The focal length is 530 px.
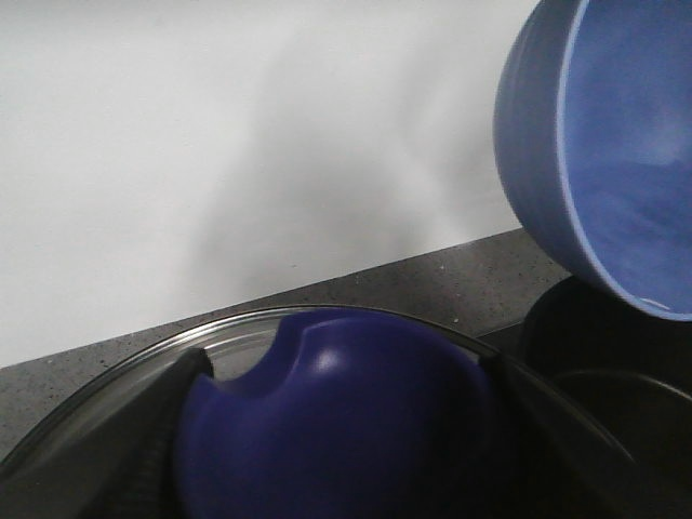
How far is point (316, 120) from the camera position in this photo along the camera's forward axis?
35.9 centimetres

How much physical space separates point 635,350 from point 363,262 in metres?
0.223

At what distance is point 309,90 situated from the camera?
342 millimetres

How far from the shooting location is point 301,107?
1.139ft

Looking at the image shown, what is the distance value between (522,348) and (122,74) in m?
0.251

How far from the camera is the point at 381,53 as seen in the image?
346 millimetres

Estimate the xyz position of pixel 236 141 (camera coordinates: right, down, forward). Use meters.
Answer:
(-0.071, -0.062, 0.344)

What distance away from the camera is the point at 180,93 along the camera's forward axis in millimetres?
310

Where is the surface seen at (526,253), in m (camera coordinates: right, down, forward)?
(0.169, 0.015, 0.502)

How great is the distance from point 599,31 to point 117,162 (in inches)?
10.44

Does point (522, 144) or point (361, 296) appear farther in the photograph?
point (361, 296)

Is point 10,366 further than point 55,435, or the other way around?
point 10,366

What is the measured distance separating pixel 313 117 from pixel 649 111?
19.6cm

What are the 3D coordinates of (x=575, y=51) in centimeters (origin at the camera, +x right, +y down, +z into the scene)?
(9.8, -7.9, 22.9)

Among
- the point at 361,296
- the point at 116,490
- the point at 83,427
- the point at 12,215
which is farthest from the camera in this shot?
the point at 361,296

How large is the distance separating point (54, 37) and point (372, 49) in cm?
17.9

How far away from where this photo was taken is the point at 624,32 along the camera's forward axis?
232 millimetres

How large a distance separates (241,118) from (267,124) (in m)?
0.018

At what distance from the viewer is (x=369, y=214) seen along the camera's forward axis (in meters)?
0.435

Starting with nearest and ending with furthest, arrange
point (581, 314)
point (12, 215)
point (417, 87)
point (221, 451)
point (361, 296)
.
point (221, 451) < point (581, 314) < point (12, 215) < point (417, 87) < point (361, 296)

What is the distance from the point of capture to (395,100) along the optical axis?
37.3cm

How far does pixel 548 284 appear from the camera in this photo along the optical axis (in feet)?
1.548

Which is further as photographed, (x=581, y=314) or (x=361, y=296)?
(x=361, y=296)
